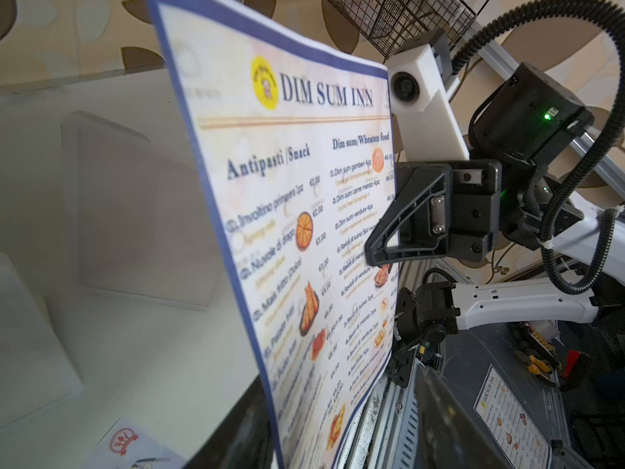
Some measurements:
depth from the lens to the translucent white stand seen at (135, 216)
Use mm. 282 mm
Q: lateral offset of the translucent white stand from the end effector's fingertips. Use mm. Left: 228 mm
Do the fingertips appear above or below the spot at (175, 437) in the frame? Above
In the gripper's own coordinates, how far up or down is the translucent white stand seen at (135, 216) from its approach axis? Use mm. Down: 27 mm
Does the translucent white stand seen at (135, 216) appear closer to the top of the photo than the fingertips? Yes
